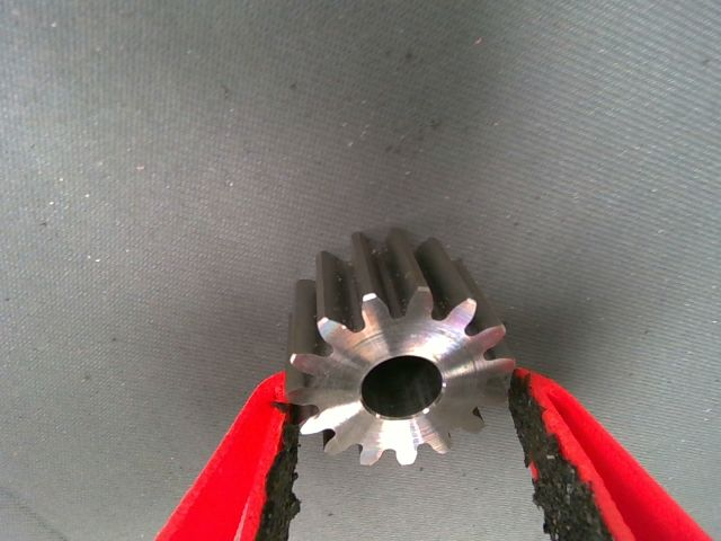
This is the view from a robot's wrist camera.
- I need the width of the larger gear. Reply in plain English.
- About 4.0 centimeters, judging by the image.
